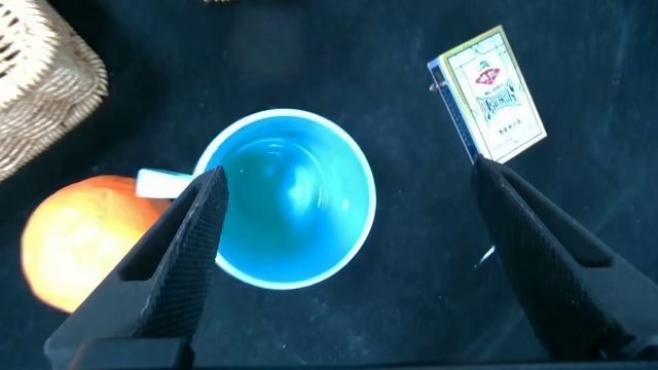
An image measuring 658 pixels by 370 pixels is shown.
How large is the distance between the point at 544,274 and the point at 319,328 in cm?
19.3

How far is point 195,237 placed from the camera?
91 millimetres

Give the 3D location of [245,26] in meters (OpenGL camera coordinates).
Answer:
(-0.054, 0.109, -0.229)

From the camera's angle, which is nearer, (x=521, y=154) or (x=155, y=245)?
(x=155, y=245)

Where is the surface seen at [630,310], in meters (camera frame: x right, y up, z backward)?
(0.061, -0.025, -0.065)

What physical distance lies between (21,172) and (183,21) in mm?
138

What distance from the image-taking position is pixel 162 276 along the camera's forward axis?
0.243 feet

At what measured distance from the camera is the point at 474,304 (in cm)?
27.6

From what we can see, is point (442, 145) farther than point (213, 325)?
Yes

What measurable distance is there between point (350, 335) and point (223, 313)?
9.5 centimetres

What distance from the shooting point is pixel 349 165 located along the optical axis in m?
0.168

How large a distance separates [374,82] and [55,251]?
218 millimetres

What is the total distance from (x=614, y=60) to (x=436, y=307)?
281mm

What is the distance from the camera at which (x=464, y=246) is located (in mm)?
272

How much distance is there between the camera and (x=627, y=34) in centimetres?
30.7

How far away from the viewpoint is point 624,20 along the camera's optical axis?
0.306 m

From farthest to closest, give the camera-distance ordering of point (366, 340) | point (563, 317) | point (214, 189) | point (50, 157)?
point (366, 340) → point (50, 157) → point (214, 189) → point (563, 317)

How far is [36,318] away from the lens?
7.98 inches

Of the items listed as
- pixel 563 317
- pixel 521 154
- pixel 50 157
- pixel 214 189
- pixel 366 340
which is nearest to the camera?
pixel 563 317

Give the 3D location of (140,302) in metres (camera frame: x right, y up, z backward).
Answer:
(-0.038, -0.025, -0.068)

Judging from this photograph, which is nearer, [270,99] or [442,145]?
[270,99]

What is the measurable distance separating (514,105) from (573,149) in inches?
3.43

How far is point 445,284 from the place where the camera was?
0.269 m
